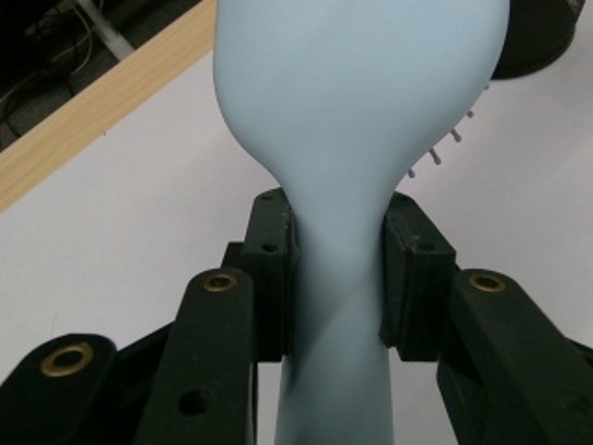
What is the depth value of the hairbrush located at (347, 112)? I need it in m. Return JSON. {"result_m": 0.088}
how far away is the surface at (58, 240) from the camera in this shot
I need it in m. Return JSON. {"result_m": 0.270}
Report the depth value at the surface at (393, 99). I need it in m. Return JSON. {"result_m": 0.086}
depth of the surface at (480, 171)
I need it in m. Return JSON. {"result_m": 0.214}
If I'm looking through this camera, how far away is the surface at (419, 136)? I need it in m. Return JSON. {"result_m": 0.091}
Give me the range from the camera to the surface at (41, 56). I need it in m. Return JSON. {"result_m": 1.323}
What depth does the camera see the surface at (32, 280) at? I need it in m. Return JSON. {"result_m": 0.260}
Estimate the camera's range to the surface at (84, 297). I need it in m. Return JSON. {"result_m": 0.243}
